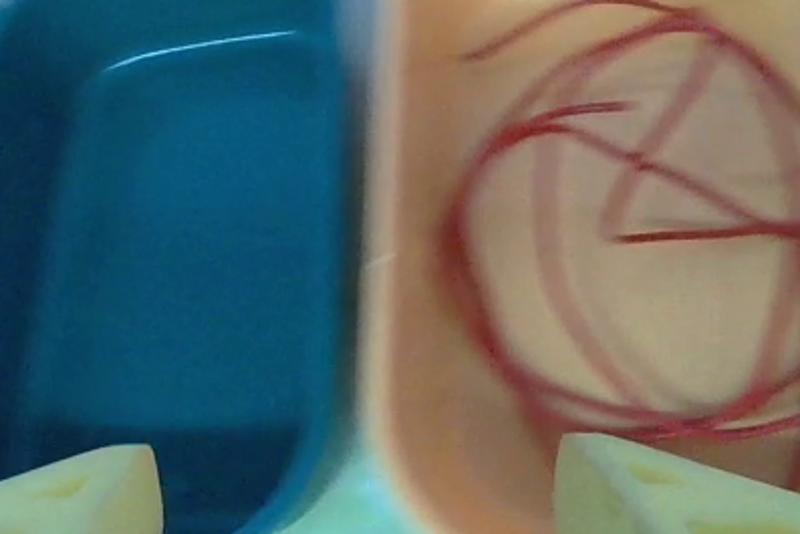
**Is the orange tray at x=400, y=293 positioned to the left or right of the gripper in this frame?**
right

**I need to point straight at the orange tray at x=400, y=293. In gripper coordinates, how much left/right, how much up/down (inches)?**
right 0.6 in / down 2.6 in

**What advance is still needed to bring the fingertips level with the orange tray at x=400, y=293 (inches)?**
5.5 in

